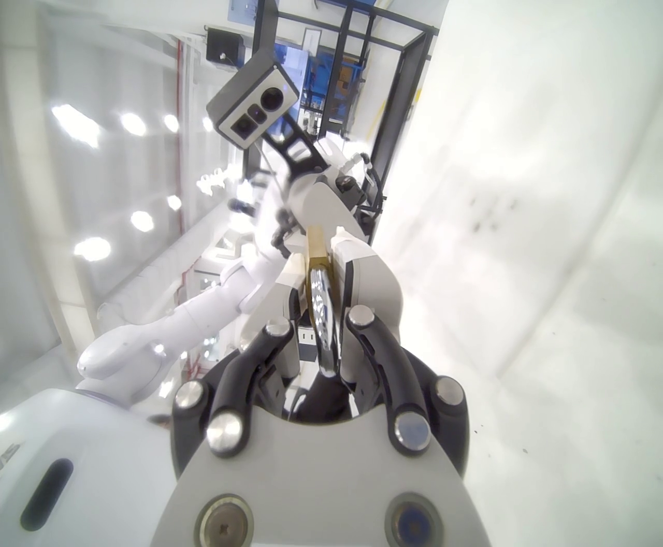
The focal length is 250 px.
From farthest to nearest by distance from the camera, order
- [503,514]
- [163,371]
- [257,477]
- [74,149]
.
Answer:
[74,149]
[163,371]
[503,514]
[257,477]

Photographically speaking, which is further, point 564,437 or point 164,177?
point 164,177

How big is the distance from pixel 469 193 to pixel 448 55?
274 mm

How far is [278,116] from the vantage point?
0.646 feet

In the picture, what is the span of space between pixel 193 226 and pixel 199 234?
341 mm

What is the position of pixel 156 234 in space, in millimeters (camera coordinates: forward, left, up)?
(4709, 3280, 529)

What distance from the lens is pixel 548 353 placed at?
173 millimetres

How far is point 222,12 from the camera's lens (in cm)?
336.2

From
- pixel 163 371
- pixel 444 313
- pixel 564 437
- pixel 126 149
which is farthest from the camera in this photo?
pixel 126 149

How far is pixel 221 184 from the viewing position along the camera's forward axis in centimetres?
566.1

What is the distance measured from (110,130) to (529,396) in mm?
4984

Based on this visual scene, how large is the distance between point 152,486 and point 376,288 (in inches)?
14.58

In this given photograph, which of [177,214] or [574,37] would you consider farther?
[177,214]

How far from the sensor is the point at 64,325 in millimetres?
3234

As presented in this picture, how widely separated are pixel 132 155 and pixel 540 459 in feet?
17.154

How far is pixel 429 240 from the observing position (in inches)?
14.13

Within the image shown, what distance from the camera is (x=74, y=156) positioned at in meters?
2.980

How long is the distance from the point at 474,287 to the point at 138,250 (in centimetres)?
542.7

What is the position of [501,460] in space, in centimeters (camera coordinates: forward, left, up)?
(18.9, -14.4, -16.3)

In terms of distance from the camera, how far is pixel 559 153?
0.610 ft

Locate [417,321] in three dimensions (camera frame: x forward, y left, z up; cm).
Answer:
(35.3, -13.0, -8.5)

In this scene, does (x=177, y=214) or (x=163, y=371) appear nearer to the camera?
(x=163, y=371)

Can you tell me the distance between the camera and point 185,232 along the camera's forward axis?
5.438 m
